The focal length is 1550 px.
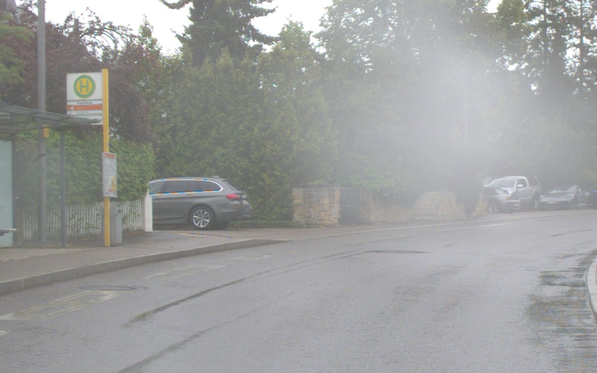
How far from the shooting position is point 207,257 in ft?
91.5

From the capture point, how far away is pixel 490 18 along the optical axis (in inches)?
2117

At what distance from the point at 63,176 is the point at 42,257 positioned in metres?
6.11

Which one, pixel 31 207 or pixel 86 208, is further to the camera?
pixel 86 208

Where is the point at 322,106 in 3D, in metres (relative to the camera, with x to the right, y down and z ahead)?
(0.74, -2.44, 47.82)

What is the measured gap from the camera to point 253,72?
48.6 meters

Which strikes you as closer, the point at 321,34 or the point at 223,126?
the point at 223,126

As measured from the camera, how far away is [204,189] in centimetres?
4212

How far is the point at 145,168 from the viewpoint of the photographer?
112 feet

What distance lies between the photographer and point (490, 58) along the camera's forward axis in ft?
174

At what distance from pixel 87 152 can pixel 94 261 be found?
820cm

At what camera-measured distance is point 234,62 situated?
4867cm

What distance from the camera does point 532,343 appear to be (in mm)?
14770

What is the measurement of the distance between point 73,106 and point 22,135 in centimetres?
321

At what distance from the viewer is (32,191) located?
29.1 m

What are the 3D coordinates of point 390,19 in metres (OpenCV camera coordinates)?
(3.30, -5.92, 55.35)

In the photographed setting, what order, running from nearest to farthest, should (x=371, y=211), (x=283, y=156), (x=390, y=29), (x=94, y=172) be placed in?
(x=94, y=172), (x=283, y=156), (x=371, y=211), (x=390, y=29)

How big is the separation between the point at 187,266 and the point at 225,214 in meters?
16.7

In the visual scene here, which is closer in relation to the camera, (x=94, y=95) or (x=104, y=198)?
(x=94, y=95)

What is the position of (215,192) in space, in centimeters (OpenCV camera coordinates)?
(-226, 15, 4203)

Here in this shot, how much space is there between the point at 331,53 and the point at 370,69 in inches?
59.7

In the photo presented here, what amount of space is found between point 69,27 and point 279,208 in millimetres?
15164

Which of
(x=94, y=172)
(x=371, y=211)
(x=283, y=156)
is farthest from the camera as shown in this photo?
(x=371, y=211)
